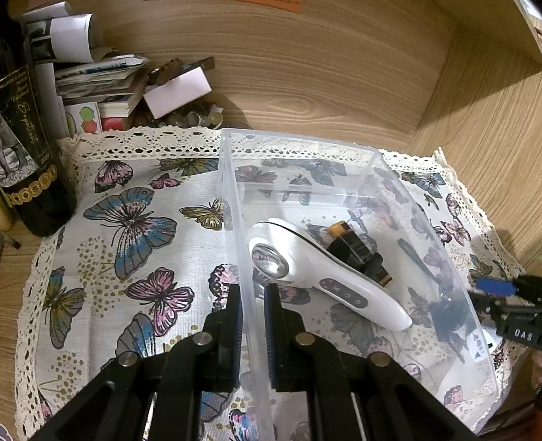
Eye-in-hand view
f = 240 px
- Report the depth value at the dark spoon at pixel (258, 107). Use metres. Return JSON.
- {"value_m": null}
